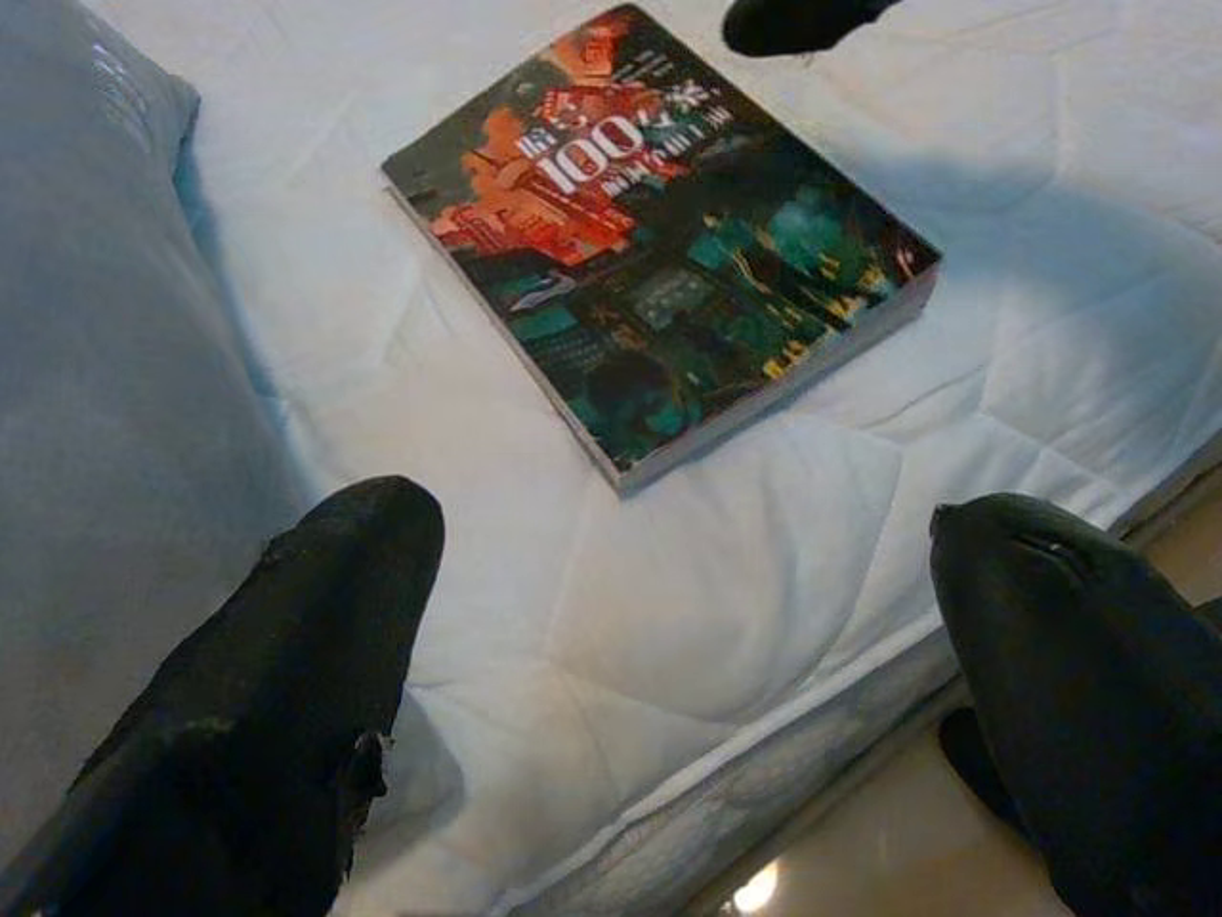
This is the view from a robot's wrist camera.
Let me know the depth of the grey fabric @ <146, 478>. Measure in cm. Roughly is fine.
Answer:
18 centimeters
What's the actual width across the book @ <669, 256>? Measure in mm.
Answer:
145 millimeters
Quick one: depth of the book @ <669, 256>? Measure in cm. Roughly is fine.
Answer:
30 centimeters
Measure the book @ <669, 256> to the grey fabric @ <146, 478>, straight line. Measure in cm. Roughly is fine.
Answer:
20 centimeters
